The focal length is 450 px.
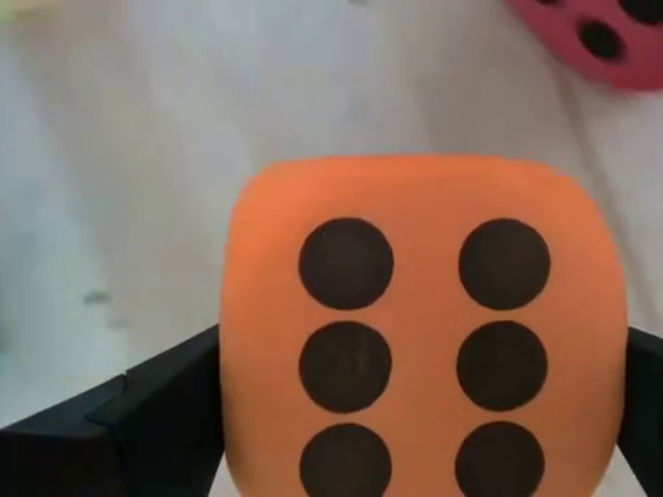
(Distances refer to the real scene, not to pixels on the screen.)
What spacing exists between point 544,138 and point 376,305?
0.12 meters

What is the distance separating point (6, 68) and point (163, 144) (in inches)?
2.79

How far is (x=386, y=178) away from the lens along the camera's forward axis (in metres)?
0.08

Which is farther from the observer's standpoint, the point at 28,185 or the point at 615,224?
the point at 28,185

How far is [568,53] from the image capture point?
0.463 ft

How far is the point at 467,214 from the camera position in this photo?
3.11 inches

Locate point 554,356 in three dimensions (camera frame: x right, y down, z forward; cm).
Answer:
(4.0, 2.0, 7.7)

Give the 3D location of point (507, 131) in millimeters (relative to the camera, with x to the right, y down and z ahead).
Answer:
(64, -43, 158)

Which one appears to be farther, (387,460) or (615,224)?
(615,224)

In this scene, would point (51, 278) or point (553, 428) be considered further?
point (51, 278)

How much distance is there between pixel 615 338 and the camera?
77 mm

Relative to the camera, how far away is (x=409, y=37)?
162 millimetres

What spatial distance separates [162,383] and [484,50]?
0.494 feet

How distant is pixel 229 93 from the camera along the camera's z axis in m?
0.17

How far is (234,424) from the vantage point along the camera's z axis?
3.19 inches

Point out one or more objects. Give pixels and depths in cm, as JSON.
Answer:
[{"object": "orange die", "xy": [412, 325], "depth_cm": 7.8}]

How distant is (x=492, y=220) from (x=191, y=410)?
0.06 meters

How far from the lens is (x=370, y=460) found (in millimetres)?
78
